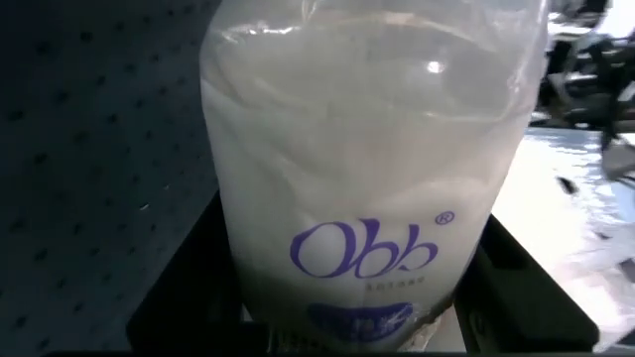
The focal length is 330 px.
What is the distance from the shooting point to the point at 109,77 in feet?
0.754

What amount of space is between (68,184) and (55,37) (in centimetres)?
9.3

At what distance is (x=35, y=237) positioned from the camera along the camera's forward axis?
206mm

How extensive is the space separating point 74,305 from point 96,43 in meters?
0.192

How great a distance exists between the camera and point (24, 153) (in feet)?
0.619

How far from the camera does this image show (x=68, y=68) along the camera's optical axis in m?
0.202

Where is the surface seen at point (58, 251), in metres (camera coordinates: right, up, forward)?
(-0.177, -0.048, 0.222)

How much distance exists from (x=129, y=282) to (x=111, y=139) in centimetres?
13.1

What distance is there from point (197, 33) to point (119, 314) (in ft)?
0.874

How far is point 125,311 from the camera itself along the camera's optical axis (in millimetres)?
291

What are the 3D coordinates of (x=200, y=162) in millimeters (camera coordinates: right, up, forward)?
(-125, 22, 351)

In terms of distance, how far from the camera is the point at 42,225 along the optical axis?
20.8cm

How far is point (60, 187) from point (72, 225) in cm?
3.1

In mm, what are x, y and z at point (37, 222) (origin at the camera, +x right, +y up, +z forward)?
(-177, -26, 205)

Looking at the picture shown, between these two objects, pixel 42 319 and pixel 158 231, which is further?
pixel 158 231

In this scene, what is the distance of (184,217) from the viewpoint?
1.126 ft

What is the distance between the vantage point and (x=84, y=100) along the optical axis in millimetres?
216

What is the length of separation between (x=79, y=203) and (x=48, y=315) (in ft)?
0.263

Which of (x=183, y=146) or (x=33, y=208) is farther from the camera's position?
(x=183, y=146)

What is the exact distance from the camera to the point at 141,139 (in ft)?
0.884
